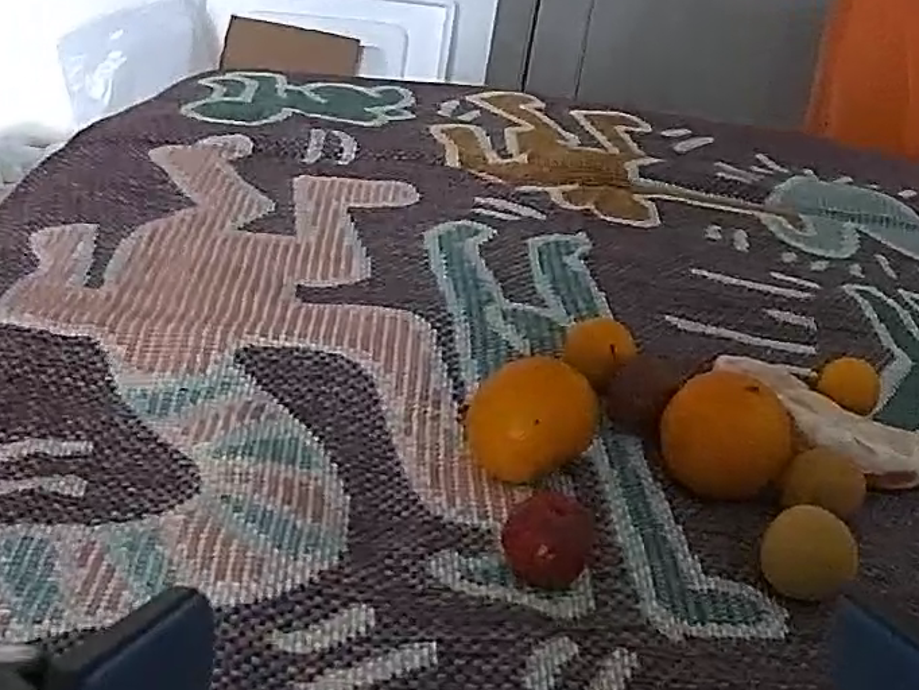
Determine the physical width of the red fruit near <547, 532>.
0.024 meters
Can I get the width of the yellow fruit near <532, 417>?
0.040 meters
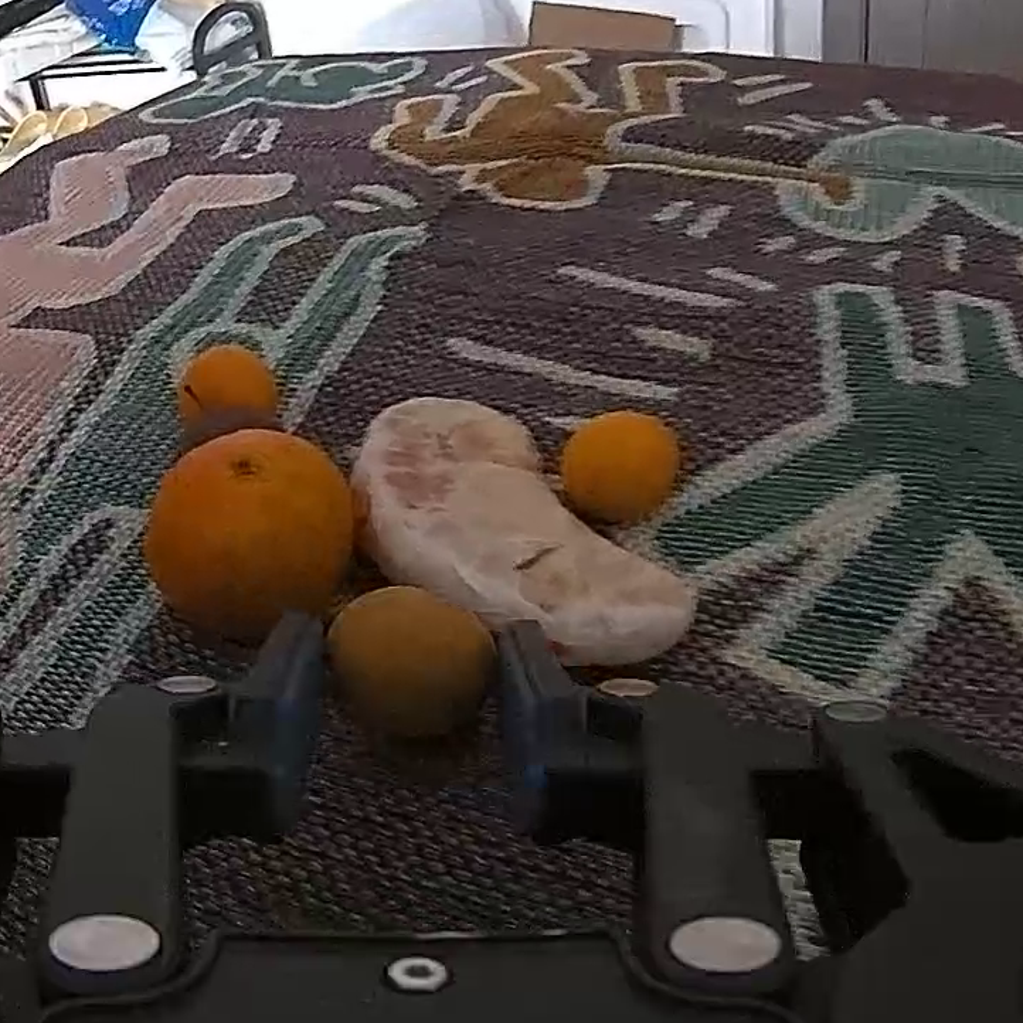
Determine the physical width of the yellow-brown round fruit near <619, 464>.
0.025 meters
Can I get the width of the orange near <250, 527>?
0.039 meters
